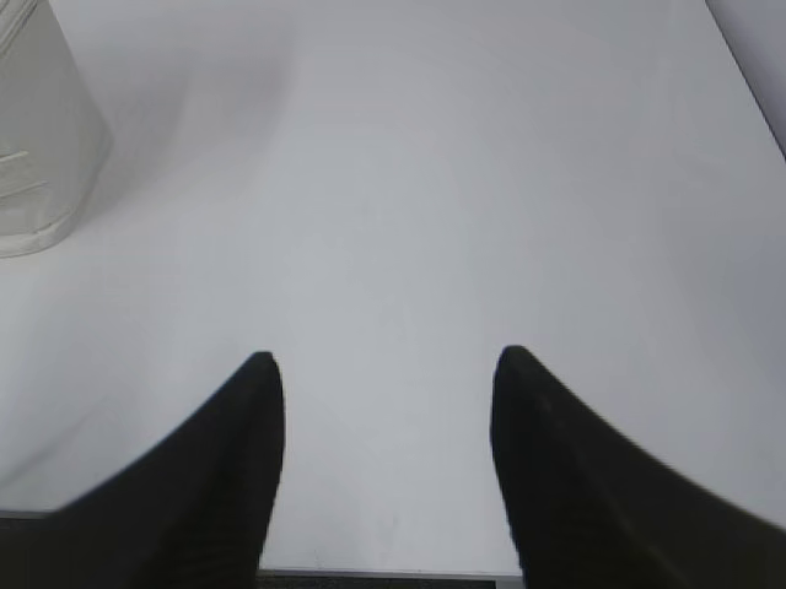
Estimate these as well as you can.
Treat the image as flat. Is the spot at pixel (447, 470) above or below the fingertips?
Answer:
Below
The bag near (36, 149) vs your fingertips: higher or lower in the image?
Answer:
Higher
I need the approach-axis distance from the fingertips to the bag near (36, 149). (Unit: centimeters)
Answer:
25.8 cm
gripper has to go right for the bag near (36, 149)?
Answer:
Nope
